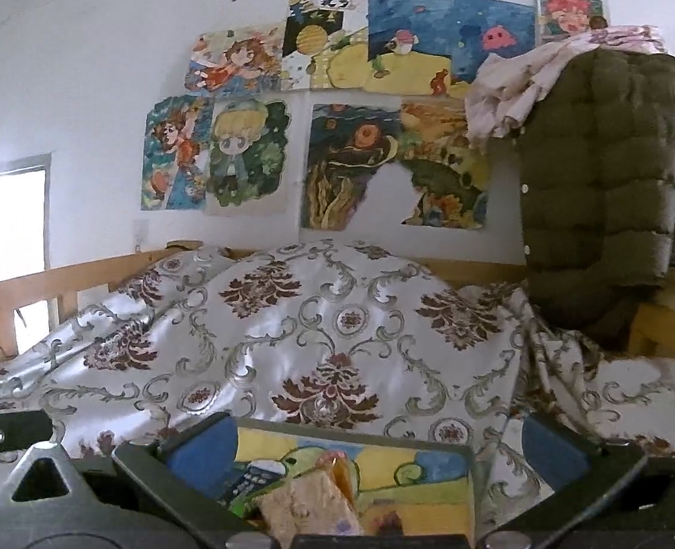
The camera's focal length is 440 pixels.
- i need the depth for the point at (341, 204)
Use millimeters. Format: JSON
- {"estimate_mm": 1274}
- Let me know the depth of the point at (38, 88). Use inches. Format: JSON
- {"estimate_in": 55.3}
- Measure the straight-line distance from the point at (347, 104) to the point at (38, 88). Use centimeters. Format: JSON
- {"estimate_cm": 132.0}
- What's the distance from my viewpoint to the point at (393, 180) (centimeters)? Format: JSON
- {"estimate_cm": 124.4}
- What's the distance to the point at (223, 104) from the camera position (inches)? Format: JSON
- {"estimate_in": 50.9}
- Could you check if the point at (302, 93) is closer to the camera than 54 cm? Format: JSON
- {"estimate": false}
